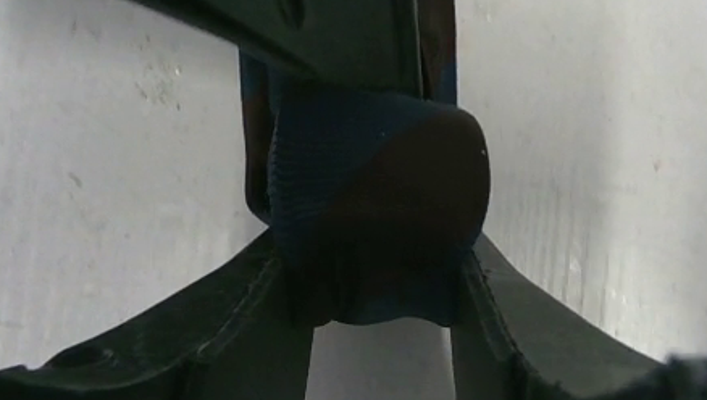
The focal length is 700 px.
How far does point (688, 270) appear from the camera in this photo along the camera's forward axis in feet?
0.536

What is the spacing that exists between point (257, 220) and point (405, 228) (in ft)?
0.177

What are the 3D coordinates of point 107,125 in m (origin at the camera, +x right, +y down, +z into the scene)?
(-0.058, -0.018, 0.169)

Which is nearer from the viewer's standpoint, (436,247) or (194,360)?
(194,360)

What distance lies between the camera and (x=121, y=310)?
0.165 metres

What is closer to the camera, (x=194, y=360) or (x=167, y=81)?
(x=194, y=360)

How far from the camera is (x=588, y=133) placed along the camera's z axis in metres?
0.167

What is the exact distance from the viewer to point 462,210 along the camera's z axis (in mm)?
124

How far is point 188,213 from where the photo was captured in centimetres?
16.7

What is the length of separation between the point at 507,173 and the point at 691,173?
4.6 centimetres

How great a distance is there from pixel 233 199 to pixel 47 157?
4.5 centimetres

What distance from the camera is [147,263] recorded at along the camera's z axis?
0.166m

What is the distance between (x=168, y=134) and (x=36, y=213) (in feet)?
0.115

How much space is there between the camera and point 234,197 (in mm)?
167

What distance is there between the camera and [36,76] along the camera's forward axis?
171 millimetres

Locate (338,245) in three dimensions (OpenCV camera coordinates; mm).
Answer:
(-2, 8, 123)

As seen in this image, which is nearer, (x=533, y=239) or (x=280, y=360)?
(x=280, y=360)
